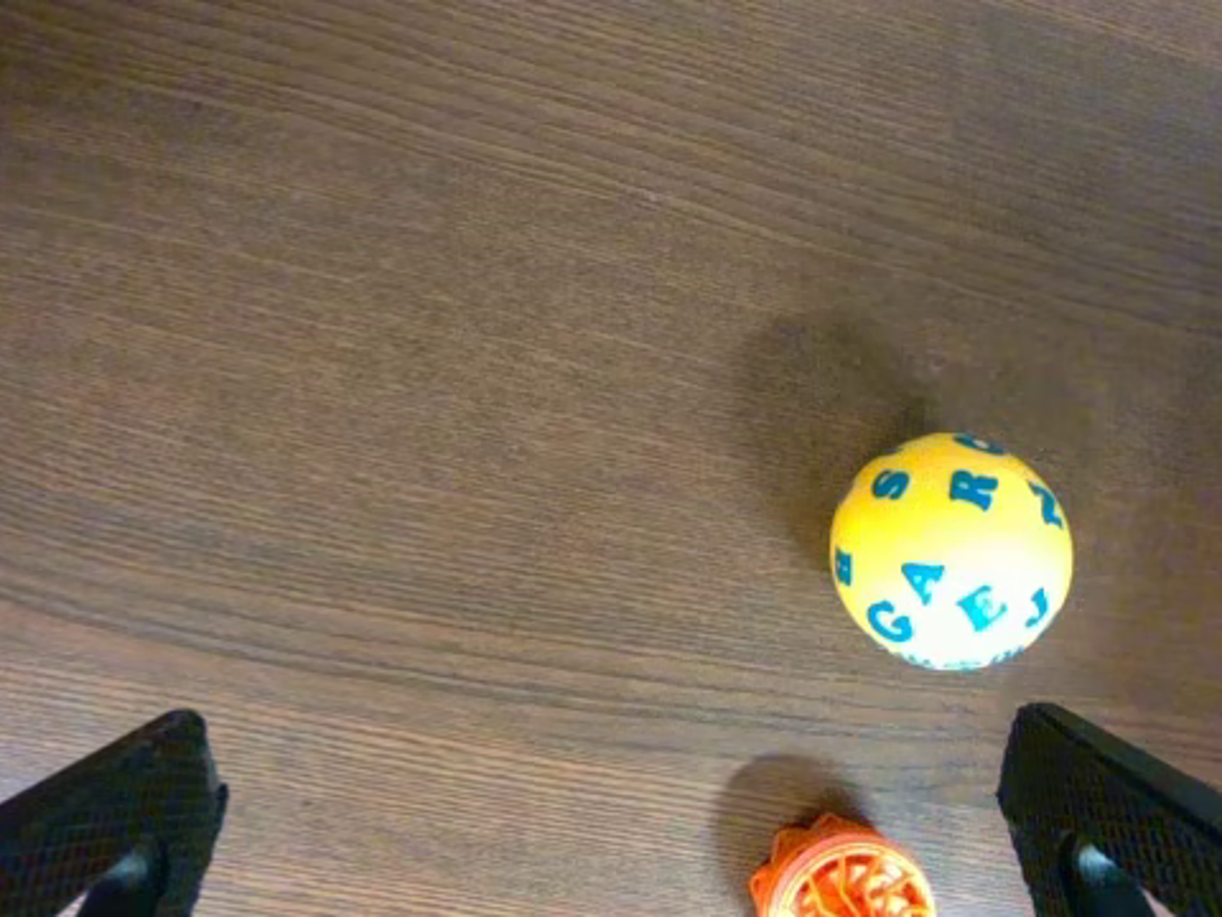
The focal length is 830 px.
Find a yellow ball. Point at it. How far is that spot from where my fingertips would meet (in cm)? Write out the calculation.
Where the fingertips would meet: at (611, 753), depth ~ 9.5 cm
Yellow ball: at (953, 546), depth ~ 21.1 cm
Forward = object depth - fingertip depth = 21.1 - 9.5 = 11.6 cm
Right of the fingertips ~ 8.6 cm
Down from the fingertips ~ -1.2 cm
Distance = sqrt(forward**2 + right**2 + down**2) = sqrt(11.6**2 + 8.6**2 + (-1.2)**2) = 14.5 cm
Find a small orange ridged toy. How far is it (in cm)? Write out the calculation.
Location: (838, 874)
Edges: (765, 864), (915, 864)
Size in pixels = 915 - 765 = 150 px
True size ~ 4.4 cm
Distance = focal length * true size / size in pixels = 830 * 4.4 / 150 = 24.3 cm
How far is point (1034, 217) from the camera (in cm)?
28.8
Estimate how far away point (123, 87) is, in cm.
25.1
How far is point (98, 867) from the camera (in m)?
0.074
